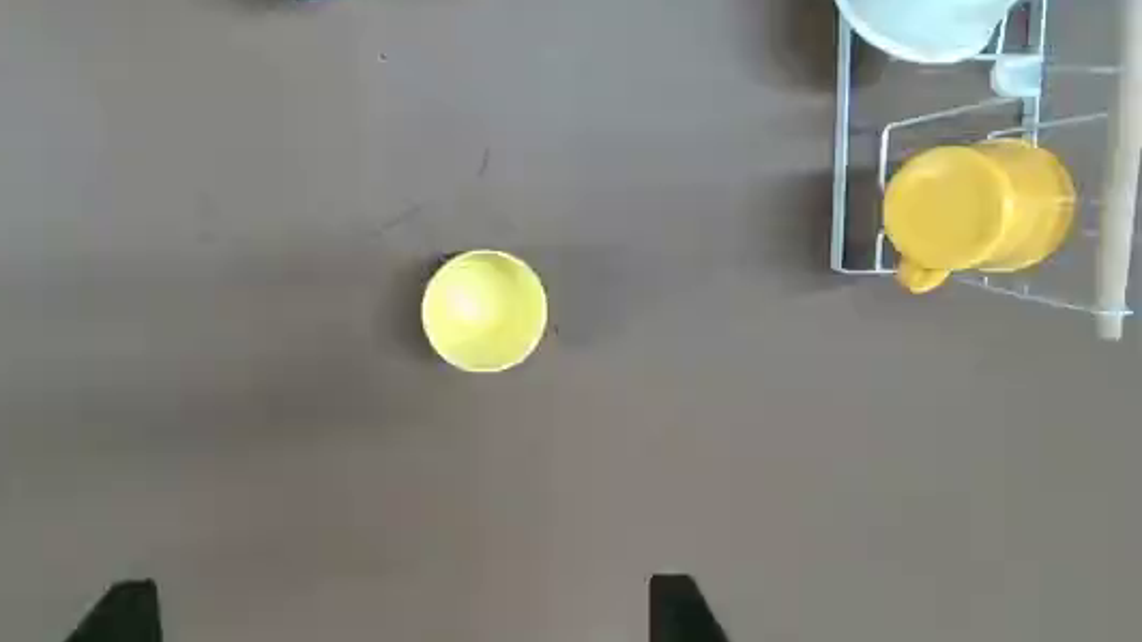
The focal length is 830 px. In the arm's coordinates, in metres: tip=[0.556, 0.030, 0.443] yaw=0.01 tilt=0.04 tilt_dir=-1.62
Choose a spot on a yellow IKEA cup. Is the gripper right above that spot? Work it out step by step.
Yellow IKEA cup: pixel (986, 205)
Going straight down, the gripper lands at: (448, 278)
Error right in the picture ≈ 0.277 m
Error up in the picture ≈ 0.052 m
Picture right, in the arm's axes = (cos(yaw), sin(yaw)) = (cos(0.01), sin(0.01)) = (1.000, 0.010)
Picture up, in the arm's axes = (-sin(yaw), cos(yaw)) = (-0.010, 1.000)
Move = error right · picture right + error up · picture up = 0.277 · (1.000, 0.010) + 0.052 · (-0.010, 1.000) = (0.276, 0.055) m
Target = tip + move = (0.556, 0.030) + (0.276, 0.055) = (0.832, 0.085) m
Distance to move = √(0.276² + 0.055²) = 0.281 m
Lined up (within 0.02 m)? 0.281 ≥ 0.02, so no
